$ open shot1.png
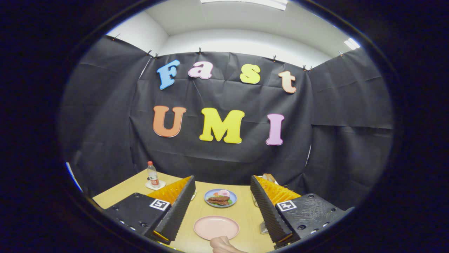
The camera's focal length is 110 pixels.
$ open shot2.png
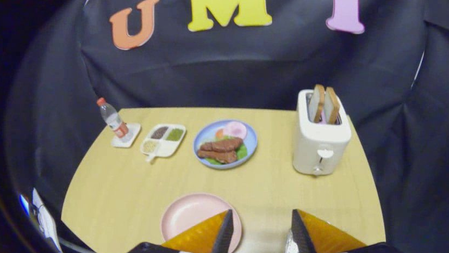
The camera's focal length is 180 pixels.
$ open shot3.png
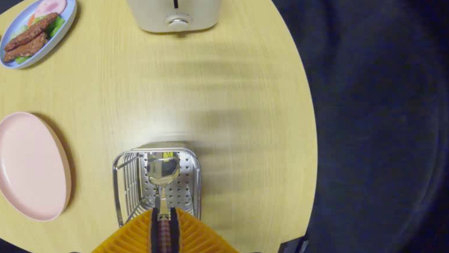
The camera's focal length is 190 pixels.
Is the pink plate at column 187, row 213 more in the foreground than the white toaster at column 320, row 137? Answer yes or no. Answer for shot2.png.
no

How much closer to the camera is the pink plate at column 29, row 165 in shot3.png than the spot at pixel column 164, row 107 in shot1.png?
68.3 centimeters

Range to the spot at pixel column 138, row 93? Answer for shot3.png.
23.8 centimeters

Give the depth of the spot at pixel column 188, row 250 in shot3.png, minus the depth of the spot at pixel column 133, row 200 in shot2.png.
-36.4 centimeters

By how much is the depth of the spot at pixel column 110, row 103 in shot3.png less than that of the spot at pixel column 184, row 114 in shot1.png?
65.8 centimeters

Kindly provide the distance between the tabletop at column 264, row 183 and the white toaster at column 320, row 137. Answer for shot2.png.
21.2 centimeters

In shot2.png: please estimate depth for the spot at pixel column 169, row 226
36.2 centimeters

